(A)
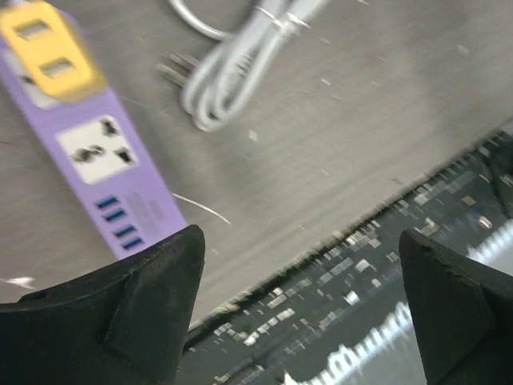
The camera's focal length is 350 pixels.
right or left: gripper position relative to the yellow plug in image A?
right
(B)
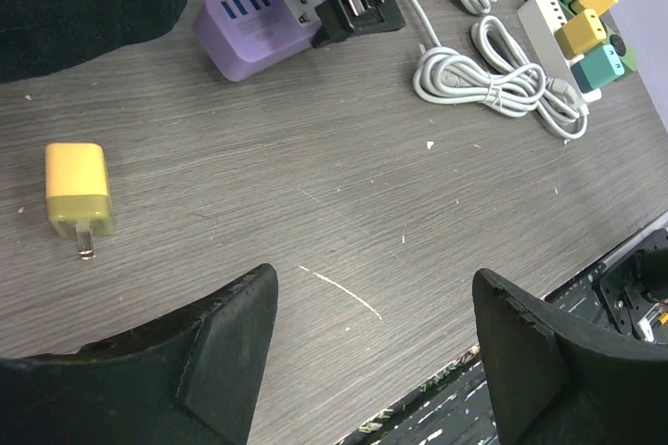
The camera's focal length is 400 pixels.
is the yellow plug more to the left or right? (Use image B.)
left
